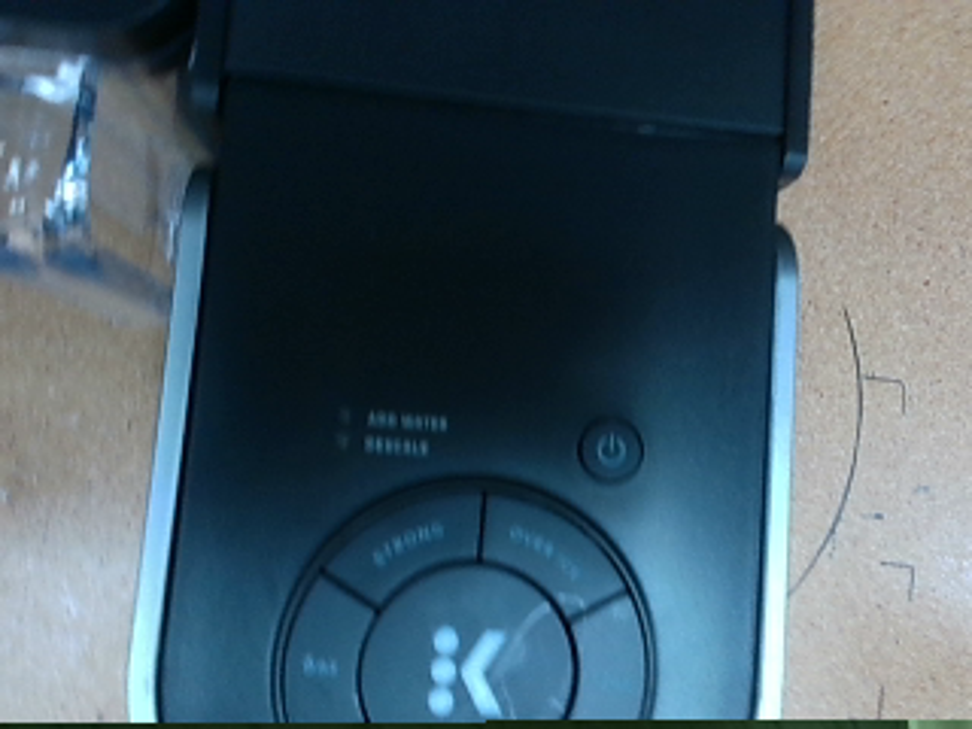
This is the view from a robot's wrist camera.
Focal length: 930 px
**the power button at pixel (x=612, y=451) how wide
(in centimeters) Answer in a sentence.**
From the image, the width of the power button at pixel (x=612, y=451) is estimated at 1.2 centimeters.

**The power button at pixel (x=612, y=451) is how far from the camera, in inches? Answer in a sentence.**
The power button at pixel (x=612, y=451) appears at a camera distance of 6.9 inches.

